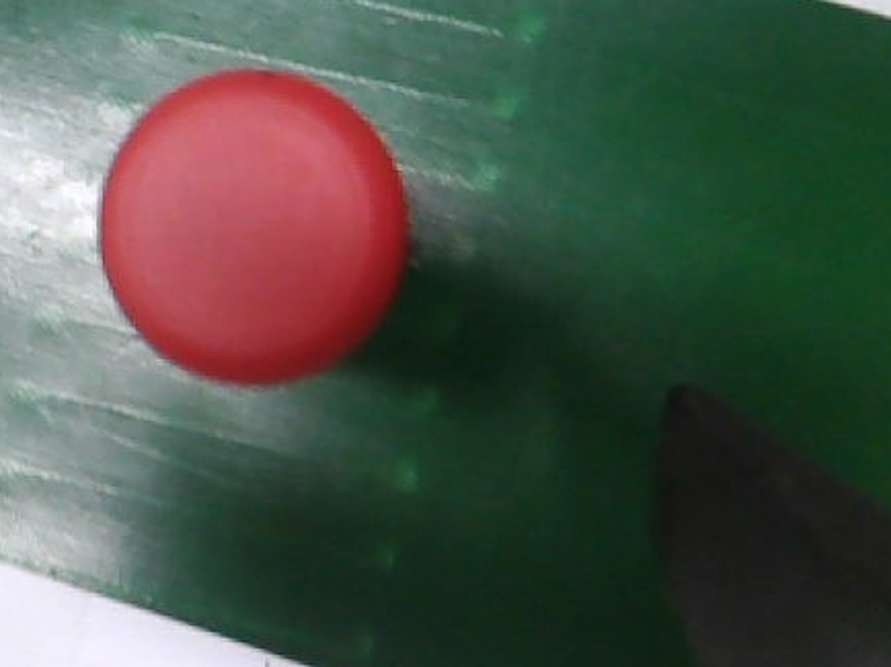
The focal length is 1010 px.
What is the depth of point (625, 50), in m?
0.196
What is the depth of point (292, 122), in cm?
11.2
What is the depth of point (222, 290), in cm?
11.0
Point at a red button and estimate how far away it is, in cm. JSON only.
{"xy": [253, 208], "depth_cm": 11.1}
